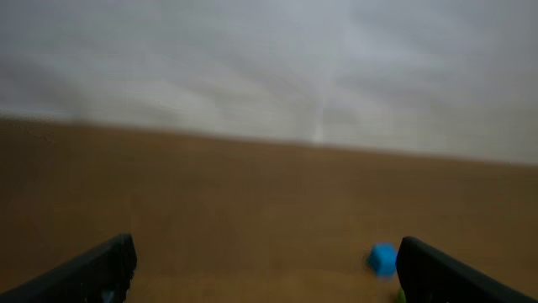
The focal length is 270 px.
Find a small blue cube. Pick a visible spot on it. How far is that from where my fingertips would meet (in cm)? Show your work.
Where the fingertips would meet: at (263, 253), depth ≈ 9.6 cm
Small blue cube: at (382, 259), depth ≈ 33.6 cm
Ahead = object depth - fingertip depth = 33.6 - 9.6 = 24.0 cm
Right of the fingertips ≈ 14.8 cm
Down from the fingertips ≈ 9.8 cm
Straight-line distance = √(ahead² + right² + down²) = √(24.0² + 14.8² + 9.8²) = 29.9 cm
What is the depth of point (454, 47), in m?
0.618
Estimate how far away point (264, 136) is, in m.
0.663
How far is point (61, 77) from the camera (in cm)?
54.2
